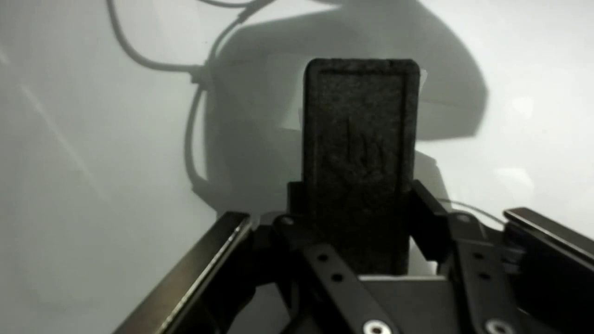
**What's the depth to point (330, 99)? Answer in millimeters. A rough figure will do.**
As far as I can tell, point (330, 99) is 161 millimeters from the camera.

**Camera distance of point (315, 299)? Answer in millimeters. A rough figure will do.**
In this image, the depth of point (315, 299) is roughly 85 millimeters.

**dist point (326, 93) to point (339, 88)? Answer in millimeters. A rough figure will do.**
From point (326, 93) to point (339, 88) it is 7 millimeters.

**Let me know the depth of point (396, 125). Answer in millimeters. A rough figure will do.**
Looking through the camera, point (396, 125) is about 161 millimeters away.

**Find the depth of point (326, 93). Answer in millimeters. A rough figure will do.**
Measured from the camera, point (326, 93) is 161 millimeters away.

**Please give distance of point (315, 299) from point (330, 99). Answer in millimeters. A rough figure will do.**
Point (315, 299) and point (330, 99) sit about 101 millimeters from each other.

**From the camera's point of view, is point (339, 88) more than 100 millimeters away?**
yes

